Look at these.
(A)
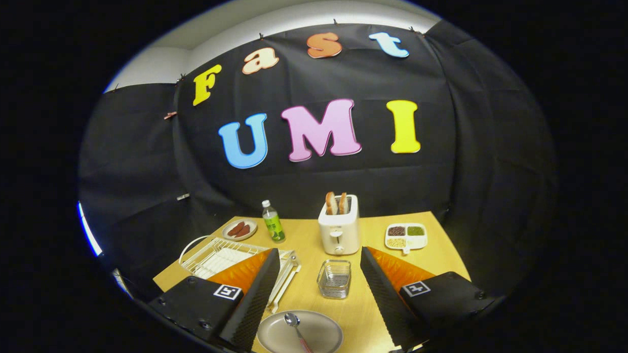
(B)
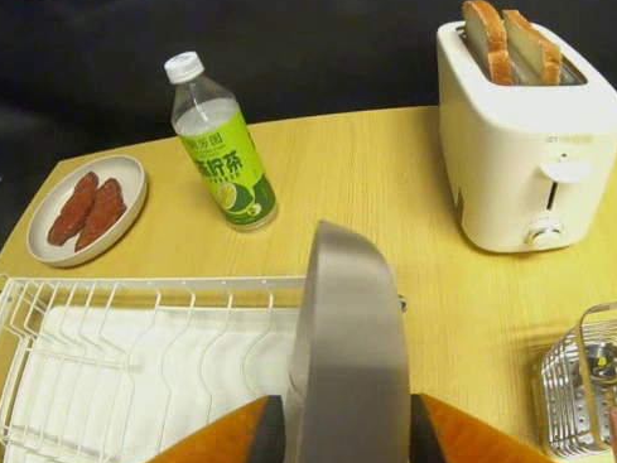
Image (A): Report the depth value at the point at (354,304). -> about 288mm
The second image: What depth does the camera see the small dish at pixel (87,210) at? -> about 499mm
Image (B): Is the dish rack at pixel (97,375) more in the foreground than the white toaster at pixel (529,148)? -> no
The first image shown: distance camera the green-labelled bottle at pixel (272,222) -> about 606mm
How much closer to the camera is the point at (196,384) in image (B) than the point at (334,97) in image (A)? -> 413mm
